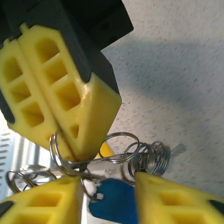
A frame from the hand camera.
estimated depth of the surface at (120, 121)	29.3 cm
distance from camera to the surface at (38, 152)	29.5 cm
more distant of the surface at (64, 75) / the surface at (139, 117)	The surface at (139, 117)
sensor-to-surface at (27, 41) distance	8.2 cm
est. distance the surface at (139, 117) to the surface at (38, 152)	17.3 cm
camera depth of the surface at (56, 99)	8.0 cm
